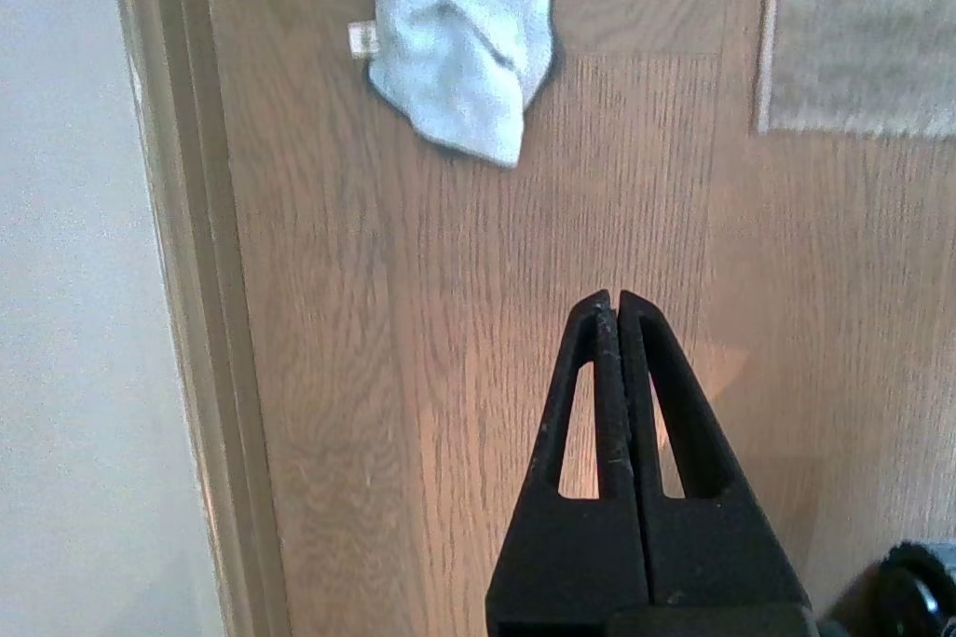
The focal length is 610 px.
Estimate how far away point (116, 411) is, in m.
0.373
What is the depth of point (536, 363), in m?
0.517
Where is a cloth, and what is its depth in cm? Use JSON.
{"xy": [464, 57], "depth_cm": 39.0}
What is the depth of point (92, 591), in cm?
36.5
